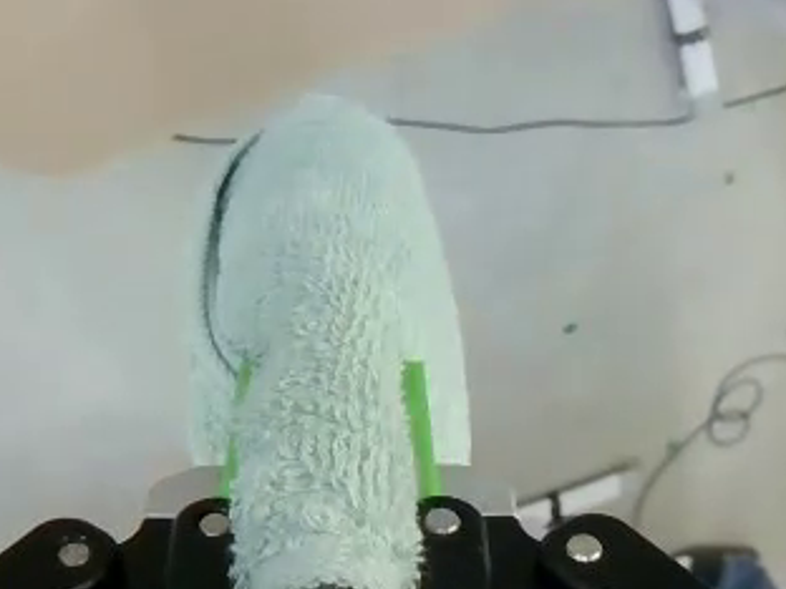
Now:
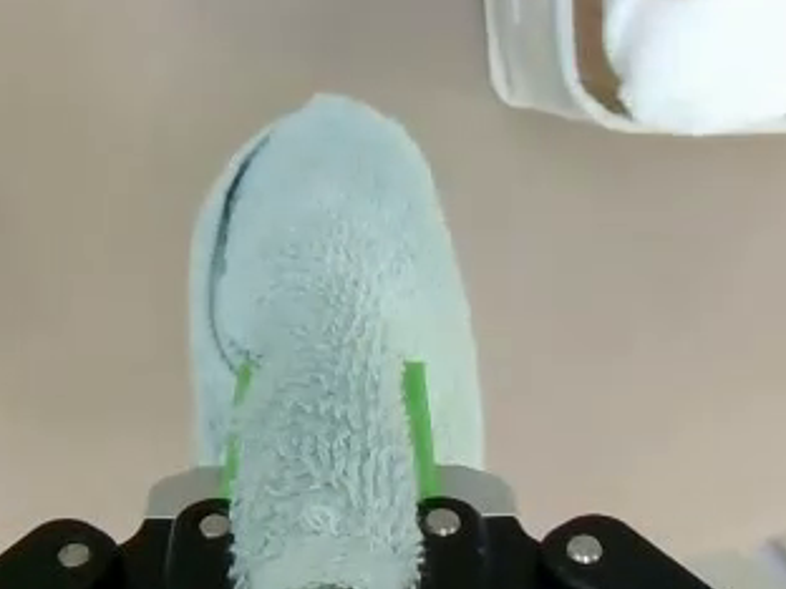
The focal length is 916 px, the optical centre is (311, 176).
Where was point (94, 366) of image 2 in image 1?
out of view
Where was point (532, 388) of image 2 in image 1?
out of view
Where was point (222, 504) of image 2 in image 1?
on the gripper
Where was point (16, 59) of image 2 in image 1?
out of view
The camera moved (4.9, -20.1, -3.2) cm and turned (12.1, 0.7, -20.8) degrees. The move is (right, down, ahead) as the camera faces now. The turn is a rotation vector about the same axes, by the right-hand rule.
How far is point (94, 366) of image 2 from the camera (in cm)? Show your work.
Same point in image 1: out of view, so can't triangulate
Depth by eye ≈ 50.5 cm
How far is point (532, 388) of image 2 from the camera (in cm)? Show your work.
Same point in image 1: out of view, so can't triangulate
Depth by eye ≈ 51.6 cm
